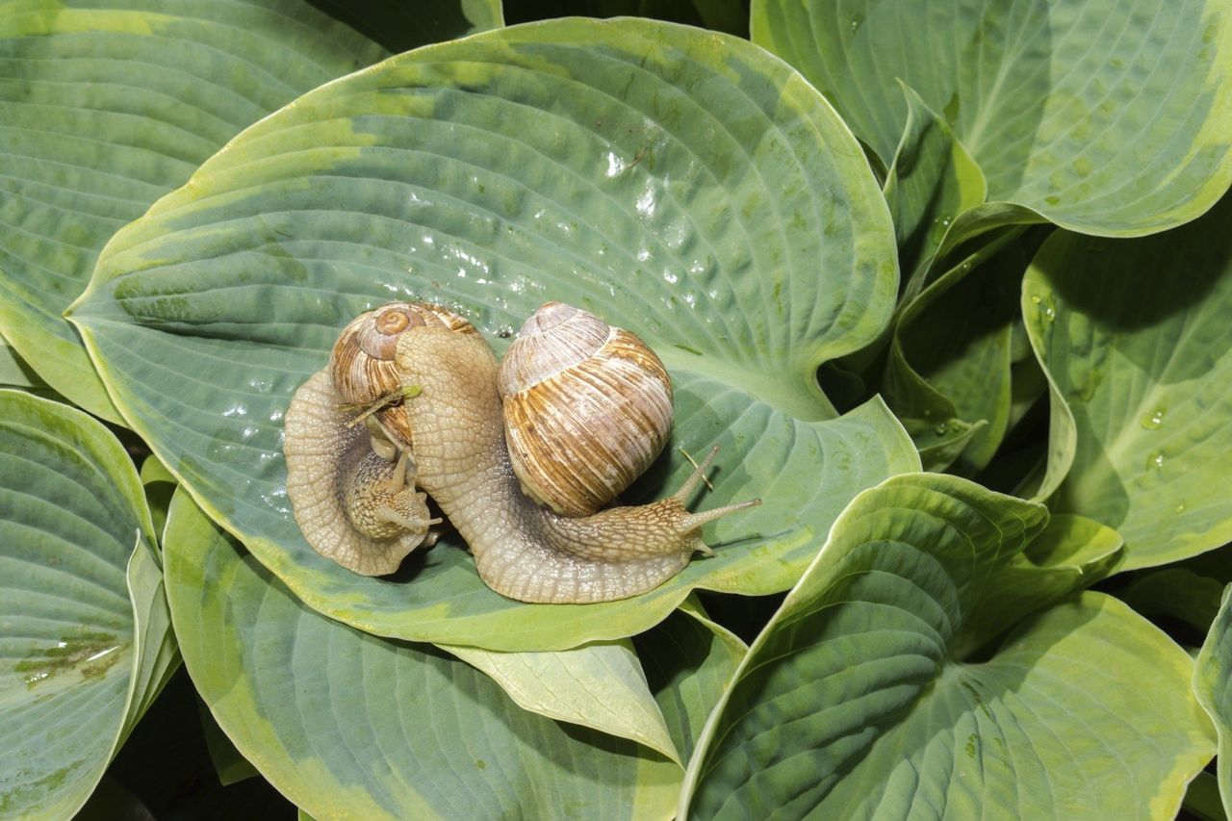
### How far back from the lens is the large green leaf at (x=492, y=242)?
28.0 cm

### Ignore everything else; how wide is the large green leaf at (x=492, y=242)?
12.0 cm

